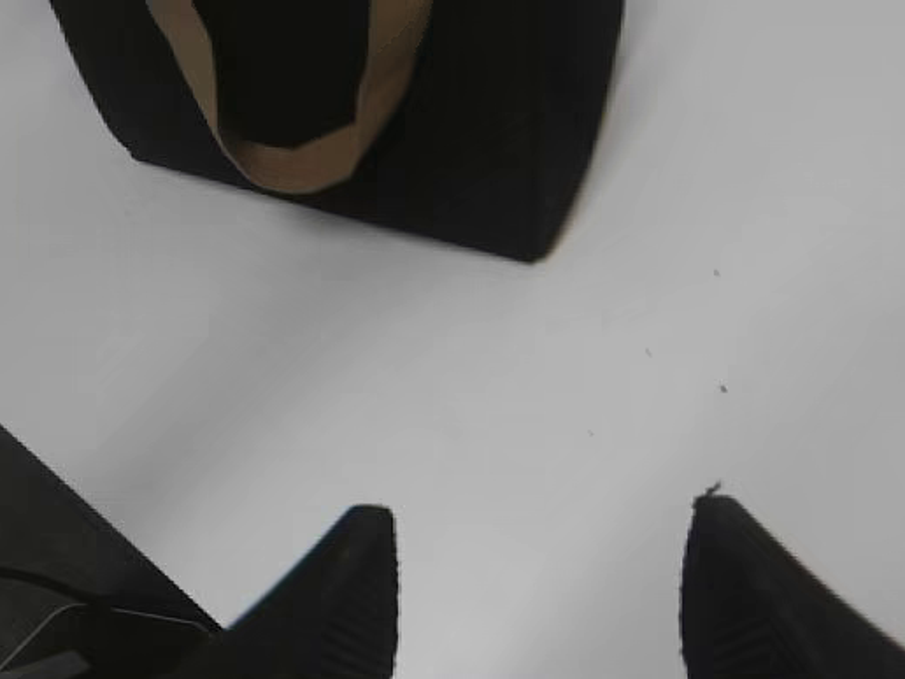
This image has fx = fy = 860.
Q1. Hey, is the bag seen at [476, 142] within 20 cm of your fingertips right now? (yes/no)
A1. no

